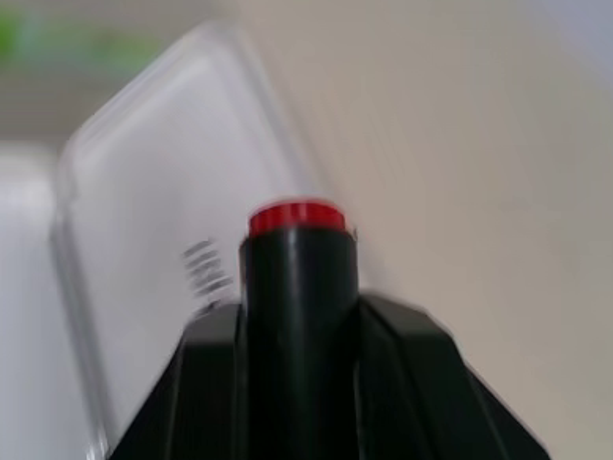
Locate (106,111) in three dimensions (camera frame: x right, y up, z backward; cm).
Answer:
(-7.9, 4.7, -24.2)

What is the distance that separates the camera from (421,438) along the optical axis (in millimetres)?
65

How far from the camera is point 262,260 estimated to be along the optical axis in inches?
3.77

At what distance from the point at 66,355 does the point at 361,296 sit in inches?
5.61

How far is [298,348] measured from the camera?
0.288 ft

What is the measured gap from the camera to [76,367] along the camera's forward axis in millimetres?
202

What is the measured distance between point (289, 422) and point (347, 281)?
0.077 feet

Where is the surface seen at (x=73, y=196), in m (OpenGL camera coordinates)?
(-0.092, 0.014, -0.240)

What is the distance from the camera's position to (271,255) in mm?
95

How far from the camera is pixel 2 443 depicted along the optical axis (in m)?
0.178

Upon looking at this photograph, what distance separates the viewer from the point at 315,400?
8.5cm

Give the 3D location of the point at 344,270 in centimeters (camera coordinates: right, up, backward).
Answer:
(0.6, -0.6, -9.6)

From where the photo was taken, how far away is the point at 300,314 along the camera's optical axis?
9.0cm

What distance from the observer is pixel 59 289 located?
0.220 metres
